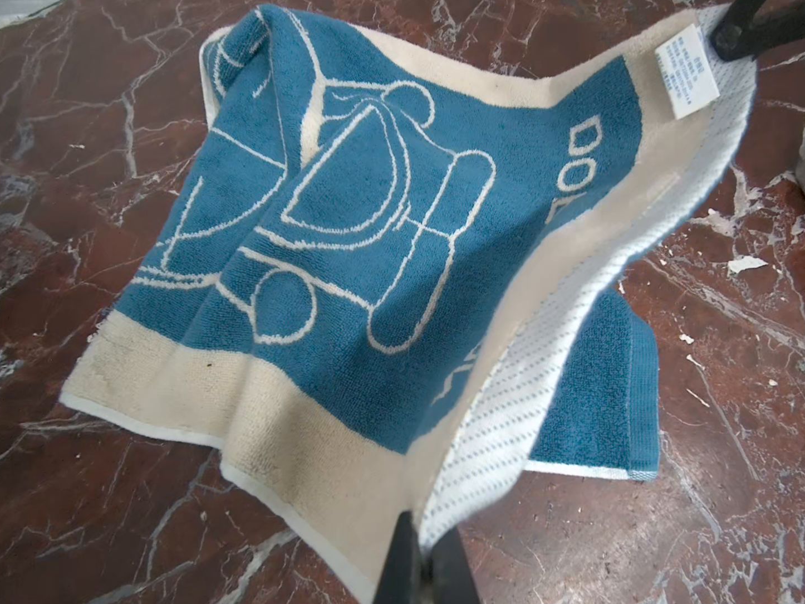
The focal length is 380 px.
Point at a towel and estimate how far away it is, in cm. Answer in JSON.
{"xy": [368, 321], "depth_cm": 22.0}
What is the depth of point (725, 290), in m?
0.26
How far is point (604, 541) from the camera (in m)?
0.21
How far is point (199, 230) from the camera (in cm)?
24.1
